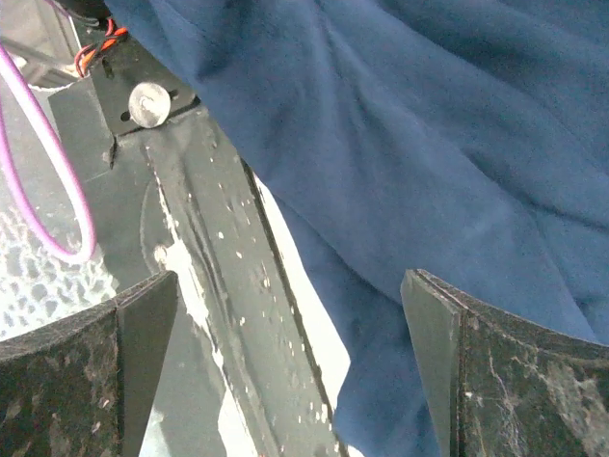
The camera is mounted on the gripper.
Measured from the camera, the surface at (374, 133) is 7.2 inches away.
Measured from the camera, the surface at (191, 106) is 9.9 inches away.
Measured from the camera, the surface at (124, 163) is 10.4 inches away.
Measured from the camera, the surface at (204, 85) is 7.3 inches away.
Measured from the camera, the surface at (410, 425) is 7.1 inches away.
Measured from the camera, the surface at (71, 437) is 3.2 inches away.
